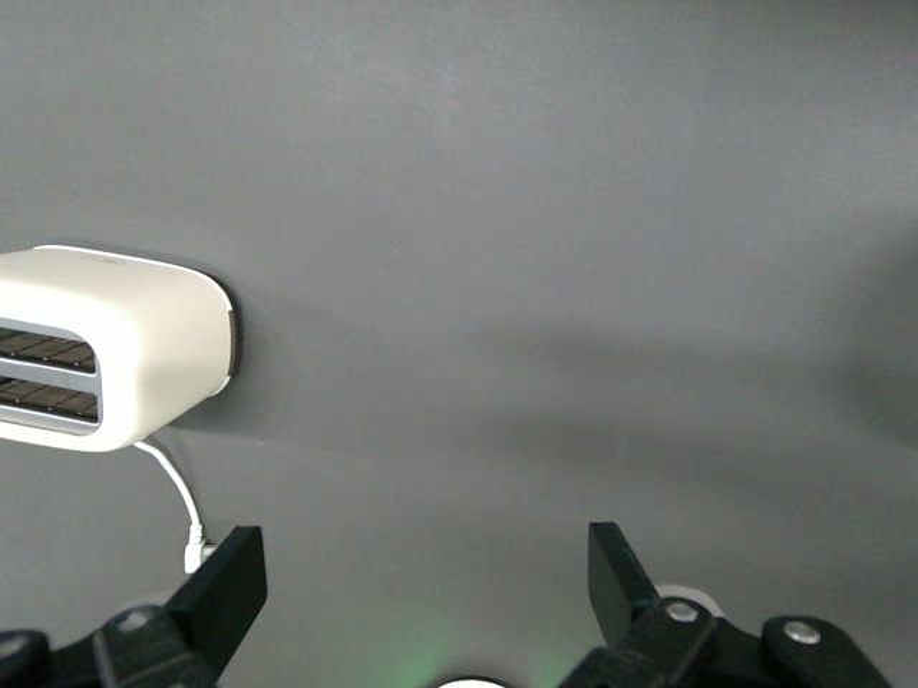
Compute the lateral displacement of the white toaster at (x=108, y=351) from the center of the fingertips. Left: 25.4 centimetres.
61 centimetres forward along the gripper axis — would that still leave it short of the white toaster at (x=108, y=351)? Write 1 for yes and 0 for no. 0
